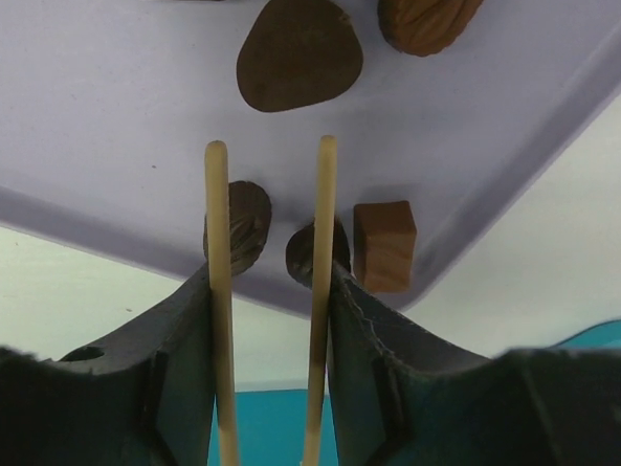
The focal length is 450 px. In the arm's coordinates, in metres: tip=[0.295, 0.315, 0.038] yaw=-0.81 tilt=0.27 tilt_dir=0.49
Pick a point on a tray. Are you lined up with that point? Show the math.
Tray: pixel (36, 91)
Going straight down, the gripper lands at: (268, 239)
Offset right in the picture ~ -0.070 m
Offset up in the picture ~ 0.051 m
Picture right, in the arm's axes = (cos(yaw), sin(yaw)) = (cos(-0.81), sin(-0.81)) = (0.689, -0.724)
Picture up, in the arm's axes = (-sin(yaw), cos(yaw)) = (0.724, 0.689)
Move = offset right * picture right + offset up * picture up = -0.070 * (0.689, -0.724) + 0.051 * (0.724, 0.689) = (-0.011, 0.086) m
New position = tip + move = (0.295, 0.315) + (-0.011, 0.086) = (0.284, 0.401) m
Distance to move = sqrt((-0.011)**2 + 0.086**2) = 0.087 m
Lined up (within 0.02 m)? 0.087 >= 0.02, so no
